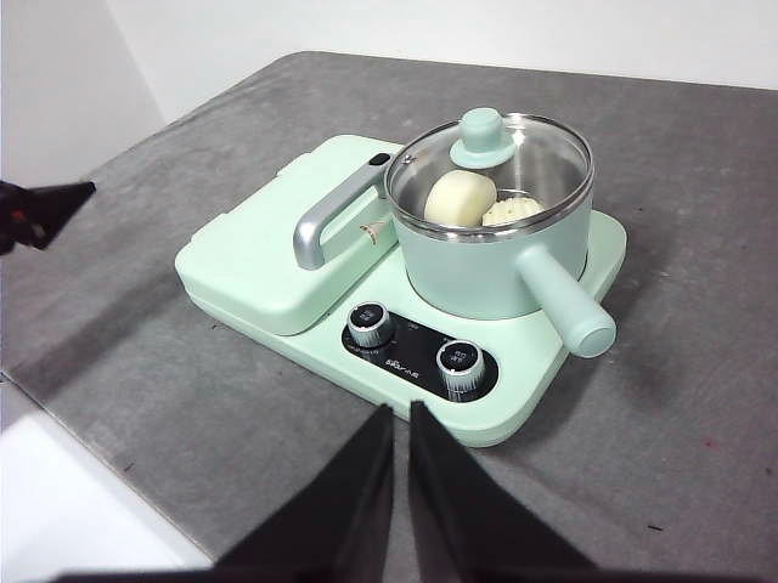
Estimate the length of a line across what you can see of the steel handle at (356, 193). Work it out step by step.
Real size: about 12.5 cm
Endpoints: (295, 258), (390, 158)
Apparent size = sqrt((390 - 295)^2 + (258 - 158)^2) = 138 px
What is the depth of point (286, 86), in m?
0.988
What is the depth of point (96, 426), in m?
0.494
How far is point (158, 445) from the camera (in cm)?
46.6
